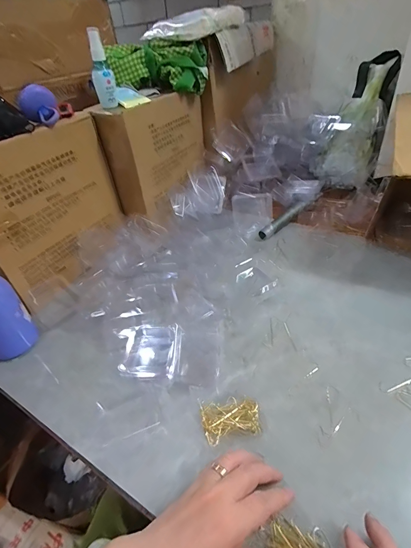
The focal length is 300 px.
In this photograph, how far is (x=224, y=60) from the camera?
2.307ft

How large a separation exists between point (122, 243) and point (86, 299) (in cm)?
13.1

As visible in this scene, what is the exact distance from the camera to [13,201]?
1.604 feet

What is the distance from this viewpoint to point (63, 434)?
0.378 metres

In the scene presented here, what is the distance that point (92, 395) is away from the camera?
0.419 metres

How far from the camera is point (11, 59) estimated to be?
0.637 metres

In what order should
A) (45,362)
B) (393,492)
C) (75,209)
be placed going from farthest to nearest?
1. (75,209)
2. (45,362)
3. (393,492)

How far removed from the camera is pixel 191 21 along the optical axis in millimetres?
625

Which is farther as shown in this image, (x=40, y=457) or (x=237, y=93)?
(x=237, y=93)

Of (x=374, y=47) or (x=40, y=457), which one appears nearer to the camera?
(x=40, y=457)

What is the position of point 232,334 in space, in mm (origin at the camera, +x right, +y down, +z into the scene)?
(41, 93, 469)

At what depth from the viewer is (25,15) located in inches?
25.54

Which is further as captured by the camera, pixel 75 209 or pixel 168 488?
pixel 75 209

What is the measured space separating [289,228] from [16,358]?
1.922 ft

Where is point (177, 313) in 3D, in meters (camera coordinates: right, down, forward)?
(-0.046, 0.066, 0.502)

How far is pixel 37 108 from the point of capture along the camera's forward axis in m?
0.527

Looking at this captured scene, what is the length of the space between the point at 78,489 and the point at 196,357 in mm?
438

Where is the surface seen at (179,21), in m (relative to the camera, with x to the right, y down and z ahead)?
(-0.054, -0.530, 0.636)

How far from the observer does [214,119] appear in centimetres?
77.0

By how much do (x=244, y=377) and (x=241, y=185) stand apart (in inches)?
19.67

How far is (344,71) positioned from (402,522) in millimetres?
1015

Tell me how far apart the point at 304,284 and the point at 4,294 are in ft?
1.597

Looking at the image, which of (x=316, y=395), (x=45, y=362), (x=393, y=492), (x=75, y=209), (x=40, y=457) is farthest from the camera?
(x=40, y=457)
